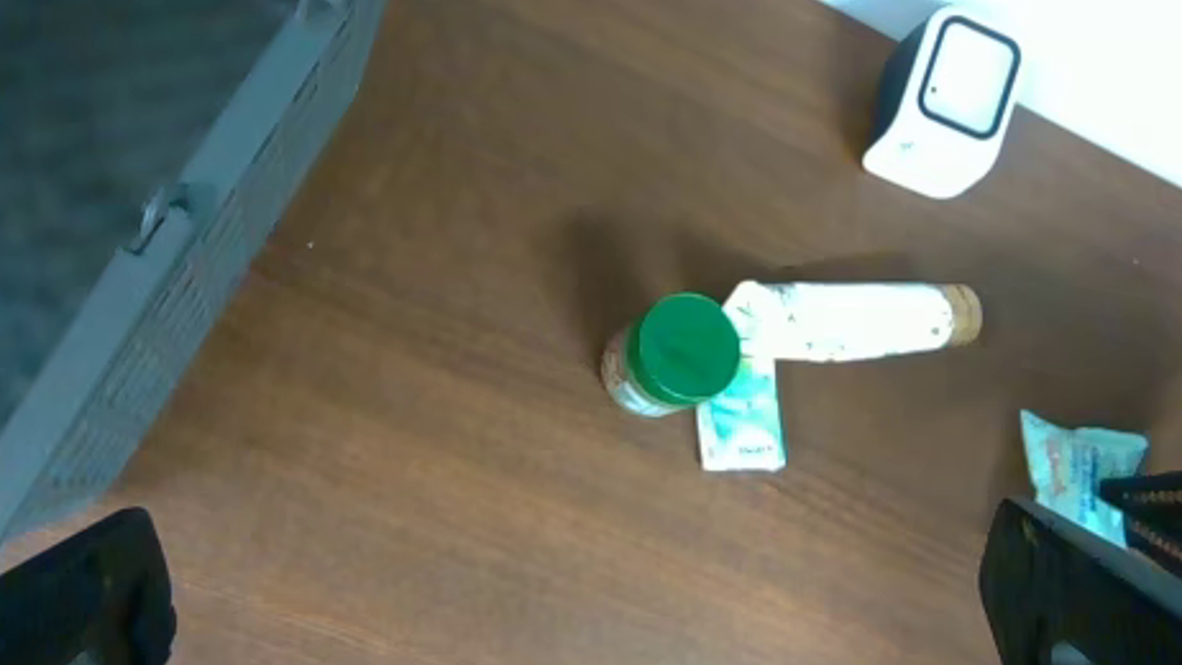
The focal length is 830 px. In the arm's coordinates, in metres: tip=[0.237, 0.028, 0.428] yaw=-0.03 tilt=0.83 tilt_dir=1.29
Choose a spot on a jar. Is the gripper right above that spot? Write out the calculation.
Jar: pixel (671, 354)
Going straight down, the gripper lands at: (381, 547)
Offset right in the image: about 0.157 m
Offset up in the image: about 0.113 m
Image right, in the arm's axes = (cos(yaw), sin(yaw)) = (cos(-0.03), sin(-0.03)) = (1.000, -0.030)
Image up, in the arm's axes = (-sin(yaw), cos(yaw)) = (0.030, 1.000)
Move = offset right * image right + offset up * image up = 0.157 * (1.000, -0.030) + 0.113 * (0.030, 1.000) = (0.160, 0.108) m
Goal = tip + move = (0.237, 0.028) + (0.160, 0.108) = (0.397, 0.136) m
Distance to move = sqrt(0.160^2 + 0.108^2) = 0.193 m
Lined up (within 0.02 m)? 0.193 >= 0.02, so no
